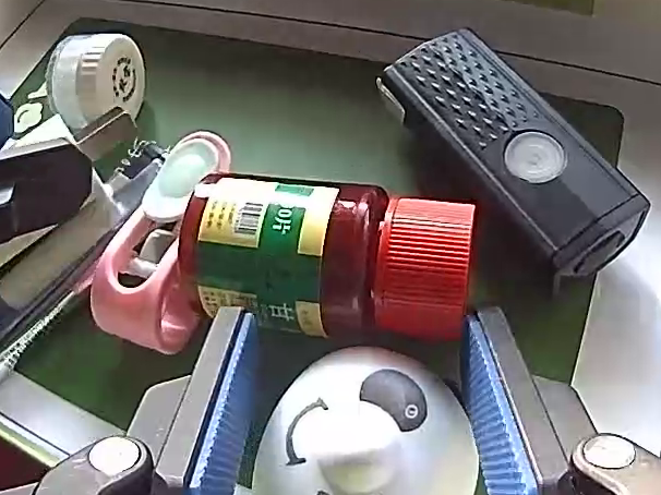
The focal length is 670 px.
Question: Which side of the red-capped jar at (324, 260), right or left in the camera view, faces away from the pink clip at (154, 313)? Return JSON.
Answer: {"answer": "right"}

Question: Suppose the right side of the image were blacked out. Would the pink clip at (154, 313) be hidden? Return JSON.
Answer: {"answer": "no"}

